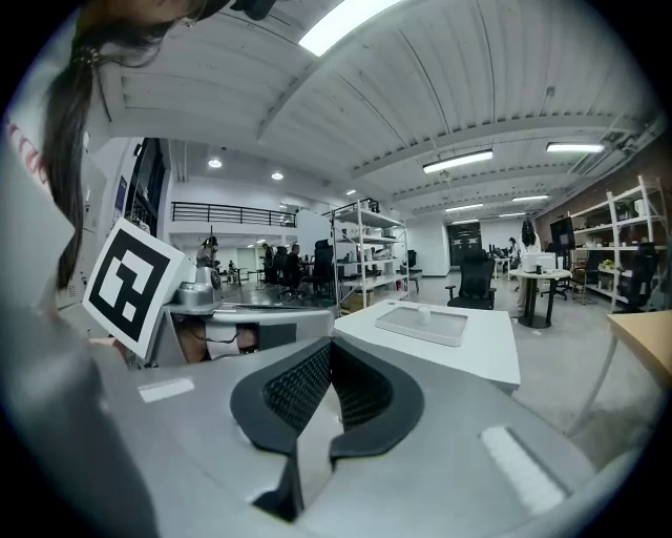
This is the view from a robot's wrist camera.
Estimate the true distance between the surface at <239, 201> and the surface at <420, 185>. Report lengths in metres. 6.93 m.
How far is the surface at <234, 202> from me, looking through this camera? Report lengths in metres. 5.88 m.
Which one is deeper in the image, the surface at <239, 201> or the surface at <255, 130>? The surface at <239, 201>.
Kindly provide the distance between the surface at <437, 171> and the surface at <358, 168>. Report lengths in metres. 1.73 m.
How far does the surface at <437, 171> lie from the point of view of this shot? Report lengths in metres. 2.73 m.
